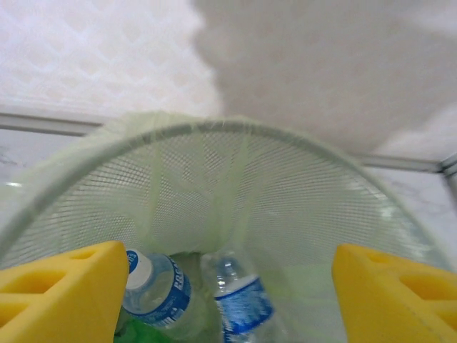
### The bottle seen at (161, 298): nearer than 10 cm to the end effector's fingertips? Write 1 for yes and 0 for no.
0

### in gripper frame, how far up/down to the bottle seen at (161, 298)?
down: 16.1 cm

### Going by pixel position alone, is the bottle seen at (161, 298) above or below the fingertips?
below

